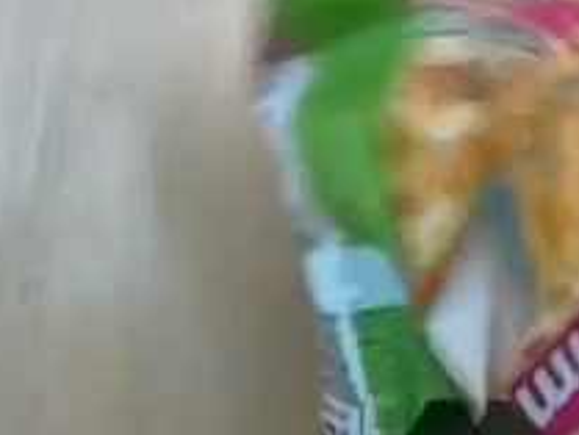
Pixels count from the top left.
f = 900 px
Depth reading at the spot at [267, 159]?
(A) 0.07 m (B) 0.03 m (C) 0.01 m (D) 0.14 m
D

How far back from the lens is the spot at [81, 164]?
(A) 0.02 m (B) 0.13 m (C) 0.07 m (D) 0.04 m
B

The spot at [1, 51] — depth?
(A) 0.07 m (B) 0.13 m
B

